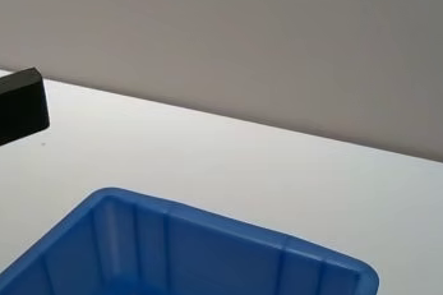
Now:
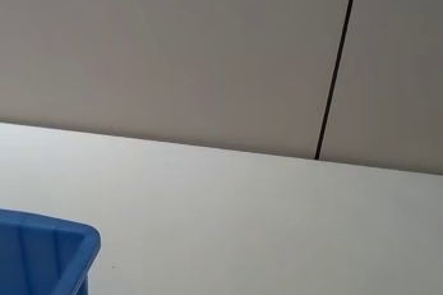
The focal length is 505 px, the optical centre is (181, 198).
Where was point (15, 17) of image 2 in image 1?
[258, 5]
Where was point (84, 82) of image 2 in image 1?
[321, 79]
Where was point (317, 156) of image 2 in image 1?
out of view
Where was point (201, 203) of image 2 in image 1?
out of view
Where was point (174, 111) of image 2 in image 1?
[421, 119]
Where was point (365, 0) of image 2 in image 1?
out of view
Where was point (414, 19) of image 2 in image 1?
out of view
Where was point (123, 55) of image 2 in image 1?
[372, 52]
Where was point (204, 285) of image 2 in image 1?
out of view
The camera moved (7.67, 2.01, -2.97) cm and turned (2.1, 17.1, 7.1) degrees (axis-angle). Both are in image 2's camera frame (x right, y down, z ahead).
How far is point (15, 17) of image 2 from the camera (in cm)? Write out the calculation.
Same point in image 1: (258, 5)
Lens distortion: small
With the camera's turn undone = (258, 5) rotated by (-2.1, -17.1, -7.1) degrees = (83, 26)
Disparity in x = 83 - 15 = 68 px
Pixels from centre = 83 - 181 = -98 px
Depth = (focal length * move right - pixels from centre * move ahead) / disparity = (505 * 7.67 - (-98) * (-2.97)) / 68 = (3873.35 - 291.06) / 68 = 3582.29 / 68 = 52.7 cm
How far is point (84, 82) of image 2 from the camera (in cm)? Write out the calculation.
Same point in image 1: (321, 79)
Lens distortion: small
With the camera's turn undone = (321, 79) rotated by (-2.1, -17.1, -7.1) degrees = (153, 95)
Disparity in x = 153 - 84 = 69 px
Pixels from centre = 153 - 181 = -28 px
Depth = (focal length * move right - pixels from centre * move ahead) / disparity = (505 * 7.67 - (-28) * (-2.97)) / 69 = (3873.35 - 83.16) / 69 = 3790.19 / 69 = 54.9 cm
